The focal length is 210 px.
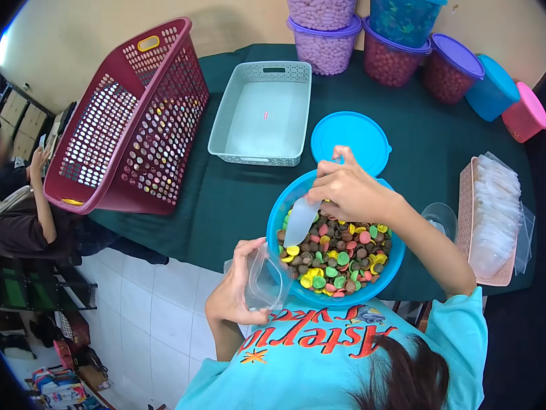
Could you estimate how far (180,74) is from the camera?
1.370ft

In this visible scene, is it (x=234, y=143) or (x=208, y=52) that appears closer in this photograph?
(x=234, y=143)

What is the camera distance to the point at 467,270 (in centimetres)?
18.2

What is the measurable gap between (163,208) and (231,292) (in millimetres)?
382

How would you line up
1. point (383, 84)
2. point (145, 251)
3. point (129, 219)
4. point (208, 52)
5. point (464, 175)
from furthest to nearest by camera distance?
point (145, 251)
point (208, 52)
point (129, 219)
point (383, 84)
point (464, 175)

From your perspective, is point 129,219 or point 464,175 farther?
point 129,219

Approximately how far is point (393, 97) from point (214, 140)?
53.6 centimetres

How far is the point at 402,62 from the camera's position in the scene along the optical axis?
392mm

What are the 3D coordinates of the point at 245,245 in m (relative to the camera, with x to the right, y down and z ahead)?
(-0.034, 0.050, 0.256)

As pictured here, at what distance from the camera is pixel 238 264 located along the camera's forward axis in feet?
0.82

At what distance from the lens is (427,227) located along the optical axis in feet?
0.68

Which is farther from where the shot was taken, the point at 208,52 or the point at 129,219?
the point at 208,52

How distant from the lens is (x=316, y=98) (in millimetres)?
544

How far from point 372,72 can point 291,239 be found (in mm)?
572

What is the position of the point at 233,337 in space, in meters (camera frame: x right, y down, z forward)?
(-0.064, 0.211, 0.282)

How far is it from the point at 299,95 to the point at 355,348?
0.60 metres

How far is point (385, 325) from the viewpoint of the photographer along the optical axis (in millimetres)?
211

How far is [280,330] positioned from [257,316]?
34 millimetres

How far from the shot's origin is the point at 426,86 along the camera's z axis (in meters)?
0.46

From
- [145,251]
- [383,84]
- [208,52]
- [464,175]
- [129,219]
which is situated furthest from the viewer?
[145,251]

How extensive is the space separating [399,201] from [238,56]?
2.571ft

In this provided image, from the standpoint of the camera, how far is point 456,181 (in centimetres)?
41.1

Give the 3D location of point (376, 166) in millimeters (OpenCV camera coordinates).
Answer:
(253, -94, 462)
